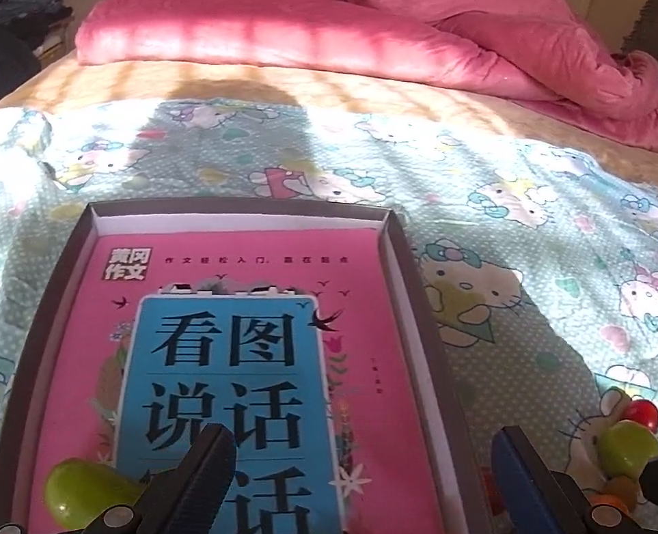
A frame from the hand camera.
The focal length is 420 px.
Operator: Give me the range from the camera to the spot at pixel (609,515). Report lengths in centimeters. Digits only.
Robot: 6.2
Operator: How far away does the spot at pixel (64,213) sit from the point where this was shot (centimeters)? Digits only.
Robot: 30.2
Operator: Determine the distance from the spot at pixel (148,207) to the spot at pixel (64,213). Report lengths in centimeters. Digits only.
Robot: 9.4
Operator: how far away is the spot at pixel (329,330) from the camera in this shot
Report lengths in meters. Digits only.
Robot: 0.254
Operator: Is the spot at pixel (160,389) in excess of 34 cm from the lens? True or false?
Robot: False
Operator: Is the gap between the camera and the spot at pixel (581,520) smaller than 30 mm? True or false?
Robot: False
